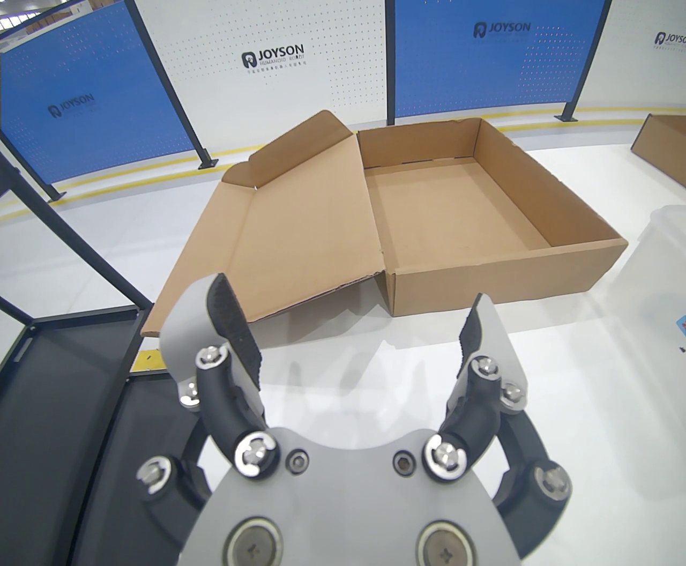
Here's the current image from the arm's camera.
Check which of the point at (262, 156) and the point at (447, 357) is farther from the camera.
The point at (262, 156) is the more distant one.
From where the camera sits, does the point at (422, 130) lie nearer than the point at (527, 30)?
Yes
Please determine how far apart the point at (447, 357) and the point at (213, 152) are. In m, please.
Close to 1.97 m.
What's the camera depth reading for the point at (207, 112), in m?
Roughly 1.52 m from the viewpoint.
Compute the depth of the point at (213, 152) in camera coordinates. In m, please.
Roughly 1.69 m.
what depth is the point at (220, 110) at
In m, please.
I'd estimate 1.52 m.
how far the point at (422, 130) from the point at (220, 110)
In m, please.
They're about 1.61 m apart.
